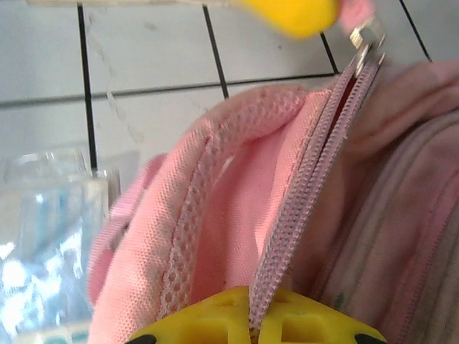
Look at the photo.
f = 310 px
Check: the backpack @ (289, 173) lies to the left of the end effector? No.
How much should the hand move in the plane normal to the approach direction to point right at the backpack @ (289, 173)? 0.011 meters right / 0.037 meters up.
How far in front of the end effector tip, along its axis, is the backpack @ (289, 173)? 0.013 meters.
